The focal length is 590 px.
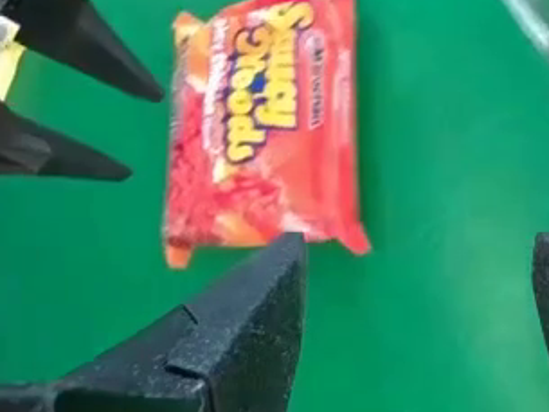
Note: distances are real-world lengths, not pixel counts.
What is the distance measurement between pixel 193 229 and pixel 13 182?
20.7cm

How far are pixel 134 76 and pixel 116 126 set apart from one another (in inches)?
4.57

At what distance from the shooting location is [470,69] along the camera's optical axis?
0.274m

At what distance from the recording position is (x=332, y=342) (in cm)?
29.7

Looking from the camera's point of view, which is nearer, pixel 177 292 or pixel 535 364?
pixel 535 364

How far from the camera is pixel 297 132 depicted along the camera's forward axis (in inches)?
11.49

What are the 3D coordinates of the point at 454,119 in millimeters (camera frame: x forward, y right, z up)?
(275, 89, 42)

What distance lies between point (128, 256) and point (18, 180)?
0.130m

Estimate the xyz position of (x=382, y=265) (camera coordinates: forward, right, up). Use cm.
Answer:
(28.7, 5.4, -2.9)

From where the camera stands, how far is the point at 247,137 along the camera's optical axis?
0.306m

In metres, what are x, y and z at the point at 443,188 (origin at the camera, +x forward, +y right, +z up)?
(0.274, 0.082, 0.009)

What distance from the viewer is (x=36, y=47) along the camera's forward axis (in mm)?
306

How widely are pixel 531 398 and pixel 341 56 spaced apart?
18.2cm

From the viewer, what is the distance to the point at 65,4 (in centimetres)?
28.0

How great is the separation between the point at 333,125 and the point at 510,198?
0.301 feet

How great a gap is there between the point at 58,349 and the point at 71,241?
0.069 metres

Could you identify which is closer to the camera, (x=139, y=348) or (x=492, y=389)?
(x=139, y=348)

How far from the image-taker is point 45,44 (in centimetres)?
30.2

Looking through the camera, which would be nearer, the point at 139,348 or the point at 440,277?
the point at 139,348

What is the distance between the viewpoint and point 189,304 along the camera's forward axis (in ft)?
0.262

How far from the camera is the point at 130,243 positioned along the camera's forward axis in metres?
0.388

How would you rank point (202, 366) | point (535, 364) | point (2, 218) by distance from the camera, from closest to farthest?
1. point (202, 366)
2. point (535, 364)
3. point (2, 218)

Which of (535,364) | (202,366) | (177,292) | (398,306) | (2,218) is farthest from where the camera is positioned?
(2,218)
